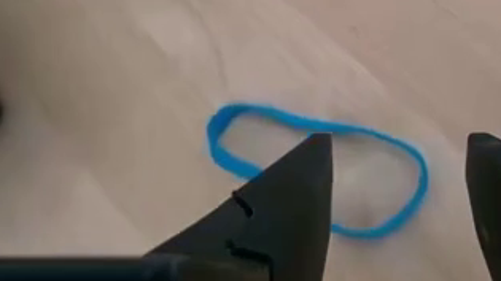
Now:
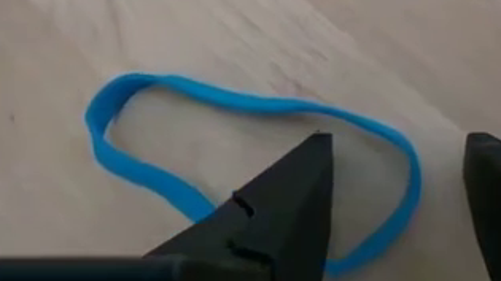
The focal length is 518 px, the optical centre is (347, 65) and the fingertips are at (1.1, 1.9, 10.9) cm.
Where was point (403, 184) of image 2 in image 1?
[414, 182]
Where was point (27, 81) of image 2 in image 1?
[163, 106]
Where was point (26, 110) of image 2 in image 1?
[162, 126]
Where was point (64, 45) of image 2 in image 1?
[187, 82]
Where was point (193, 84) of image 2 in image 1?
[273, 111]
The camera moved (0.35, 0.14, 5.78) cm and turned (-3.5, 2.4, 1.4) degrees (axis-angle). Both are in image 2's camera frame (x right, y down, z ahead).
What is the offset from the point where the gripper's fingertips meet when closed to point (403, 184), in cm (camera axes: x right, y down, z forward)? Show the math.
In image 1: (414, 182)
Lens distortion: small
With the camera's turn undone = (414, 182) rotated by (3.5, -2.4, -1.4) degrees = (394, 147)
Shift in y = 147 − 184 = -37 px
Pixels from centre = 147 − 65 = 82 px
Depth = (focal length × move down − pixels from centre × move ahead) / shift = (518 × 0.14 − 82 × 5.78) / (-37) = (72.52 − 473.96) / (-37) = -401.44 / (-37) = 10.8 cm
Right of the camera = (x − centre x) × depth / focal length = (403 − 347) × 10.8 / 518 = 1.2 cm
Down from the camera = (y − centre y) × depth / focal length = (184 − 65) × 10.8 / 518 = 2.5 cm
From the fingertips = (right, down, depth) − fingertips = (1.2, 2.5, 10.8) − (1.1, 1.9, 10.9) = (0.1, 0.6, -0.1) cm
Would the fingertips close on that exact spot? yes
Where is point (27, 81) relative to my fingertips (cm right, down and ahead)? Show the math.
In image 1: (163, 106)
Lens distortion: small
With the camera's turn undone = (163, 106) rotated by (3.5, -2.4, -1.4) degrees = (140, 79)
Shift in x = 140 − 27 = 113 px
Pixels from centre = 140 − 347 = -207 px
Depth = (focal length × move right − pixels from centre × move ahead) / shift = (518 × 0.35 − (-207) × 5.78) / 113 = (181.3 − (-1196.46)) / 113 = 1377.76 / 113 = 12.2 cm
Right of the camera = (x − centre x) × depth / focal length = (27 − 347) × 12.2 / 518 = -7.5 cm
Down from the camera = (y − centre y) × depth / focal length = (81 − 65) × 12.2 / 518 = 0.4 cm
From the fingertips = (right, down, depth) − fingertips = (-7.5, 0.4, 12.2) − (1.1, 1.9, 10.9) = (-8.6, -1.5, 1.3) cm
Would the fingertips close on that exact spot? no
